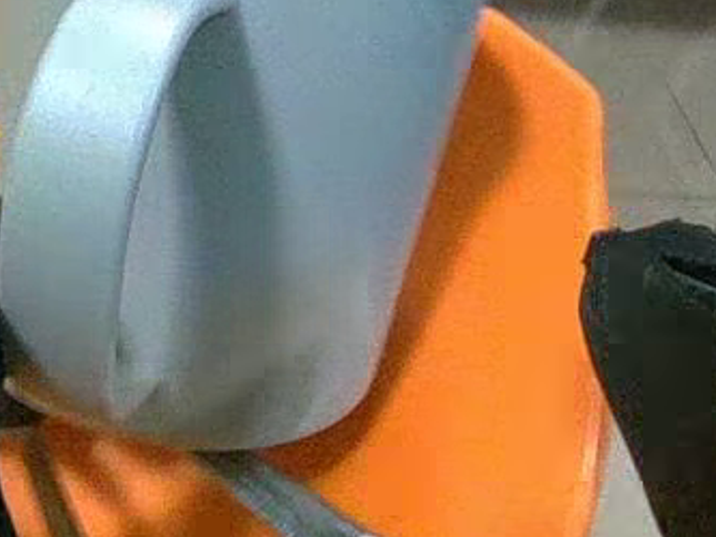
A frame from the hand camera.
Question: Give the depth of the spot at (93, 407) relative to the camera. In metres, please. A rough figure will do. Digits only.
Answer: 0.09

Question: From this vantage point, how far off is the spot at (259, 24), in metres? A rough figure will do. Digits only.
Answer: 0.11

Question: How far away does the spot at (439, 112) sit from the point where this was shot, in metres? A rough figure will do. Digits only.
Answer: 0.13

